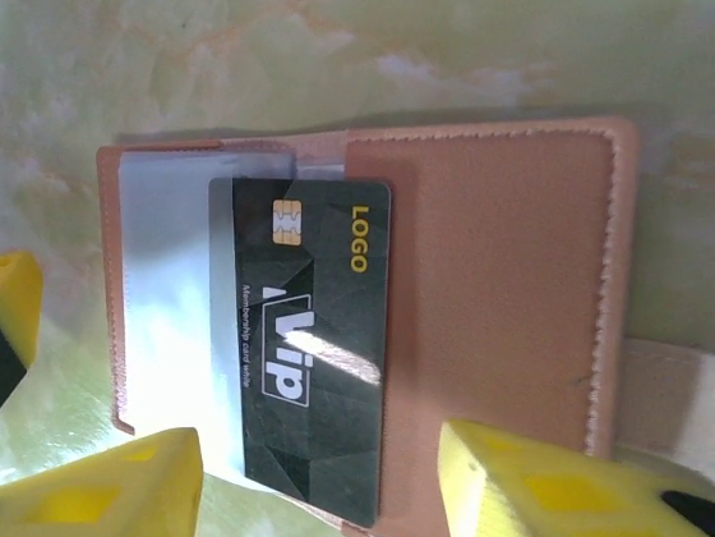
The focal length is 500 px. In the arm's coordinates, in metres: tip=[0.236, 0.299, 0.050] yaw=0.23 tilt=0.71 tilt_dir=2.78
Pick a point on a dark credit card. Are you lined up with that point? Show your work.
Dark credit card: at (310, 237)
Where the gripper would land, going straight down: (401, 391)
Offset right in the picture ≈ -0.021 m
Offset up in the picture ≈ 0.039 m
Picture right, in the arm's axes = (cos(yaw), sin(yaw)) = (cos(0.23), sin(0.23)) = (0.974, 0.228)
Picture up, in the arm's axes = (-sin(yaw), cos(yaw)) = (-0.228, 0.974)
Move = offset right × picture right + offset up × picture up = -0.021 × (0.974, 0.228) + 0.039 × (-0.228, 0.974) = (-0.029, 0.033) m
New position = tip + move = (0.236, 0.299) + (-0.029, 0.033) = (0.207, 0.332) m
Distance to move = √((-0.029)² + 0.033²) = 0.044 m
Lined up (within 0.02 m)? 0.044 ≥ 0.02, so no
